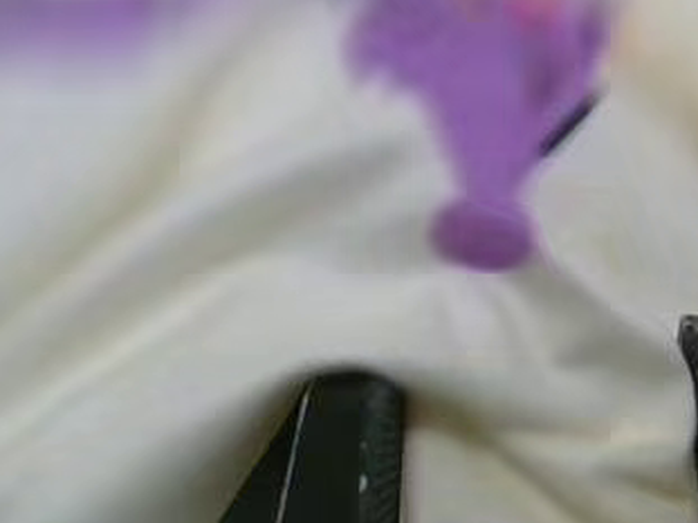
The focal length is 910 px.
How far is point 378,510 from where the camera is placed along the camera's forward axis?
3.18 inches

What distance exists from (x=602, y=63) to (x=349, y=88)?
37 mm

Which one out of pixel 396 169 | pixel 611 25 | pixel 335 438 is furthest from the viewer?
pixel 611 25

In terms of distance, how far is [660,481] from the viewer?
9.6 centimetres

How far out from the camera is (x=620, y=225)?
11.1cm

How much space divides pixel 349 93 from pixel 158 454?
4.7 centimetres

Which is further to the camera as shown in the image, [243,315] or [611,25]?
[611,25]

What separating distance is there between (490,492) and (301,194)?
0.038 meters

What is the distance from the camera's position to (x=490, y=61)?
0.117 metres

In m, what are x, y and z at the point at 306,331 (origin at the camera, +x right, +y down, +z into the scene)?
(-0.004, 0.007, 0.094)

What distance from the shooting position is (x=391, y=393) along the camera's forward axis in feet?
0.302

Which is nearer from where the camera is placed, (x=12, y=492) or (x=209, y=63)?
(x=12, y=492)

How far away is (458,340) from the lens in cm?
9.7

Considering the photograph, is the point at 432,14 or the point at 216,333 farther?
the point at 432,14

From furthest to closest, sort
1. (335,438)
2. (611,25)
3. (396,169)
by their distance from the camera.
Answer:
(611,25), (396,169), (335,438)

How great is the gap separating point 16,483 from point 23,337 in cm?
1.4

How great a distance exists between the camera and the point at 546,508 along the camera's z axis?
0.315 ft

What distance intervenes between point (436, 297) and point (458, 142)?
2.1cm

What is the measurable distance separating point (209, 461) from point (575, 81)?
0.220ft

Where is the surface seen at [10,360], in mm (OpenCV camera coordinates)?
(-31, 9, 93)

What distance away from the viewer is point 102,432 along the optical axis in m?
0.090

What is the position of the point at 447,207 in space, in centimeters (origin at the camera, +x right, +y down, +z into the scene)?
(1.1, -0.6, 10.5)

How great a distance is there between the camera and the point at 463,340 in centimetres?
9.7
